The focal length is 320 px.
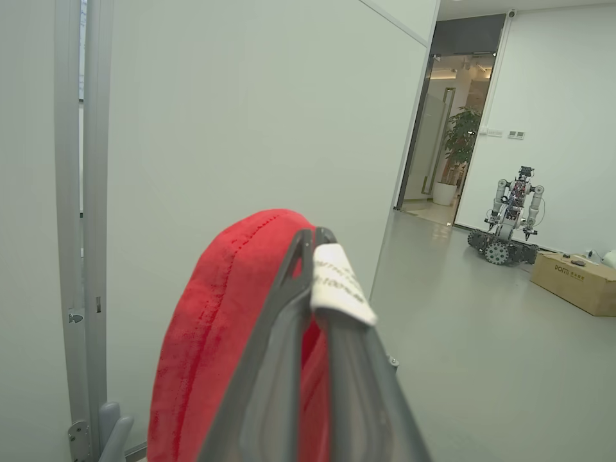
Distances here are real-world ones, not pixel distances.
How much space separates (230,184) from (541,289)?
2757 millimetres

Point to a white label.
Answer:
(339,282)

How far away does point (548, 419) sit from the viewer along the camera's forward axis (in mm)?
1123

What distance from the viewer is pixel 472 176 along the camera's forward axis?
3711mm

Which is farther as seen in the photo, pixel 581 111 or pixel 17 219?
pixel 581 111

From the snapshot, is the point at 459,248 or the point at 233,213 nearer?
the point at 233,213

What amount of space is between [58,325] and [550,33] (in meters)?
4.375

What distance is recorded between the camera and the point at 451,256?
287.2cm

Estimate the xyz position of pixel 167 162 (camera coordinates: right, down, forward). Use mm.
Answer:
(-255, -125, 563)

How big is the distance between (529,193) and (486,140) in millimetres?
861

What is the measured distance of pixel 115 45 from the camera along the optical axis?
0.460m

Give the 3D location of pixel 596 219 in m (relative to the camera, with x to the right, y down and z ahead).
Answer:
(2.644, -0.102, 2.832)

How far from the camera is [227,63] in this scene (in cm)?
57.2

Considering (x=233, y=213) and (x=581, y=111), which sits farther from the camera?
(x=581, y=111)

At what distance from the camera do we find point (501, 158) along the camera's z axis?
3.456 meters

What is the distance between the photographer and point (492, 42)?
3505 mm

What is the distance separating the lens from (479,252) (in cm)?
316.4

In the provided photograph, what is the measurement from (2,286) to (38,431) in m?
0.303
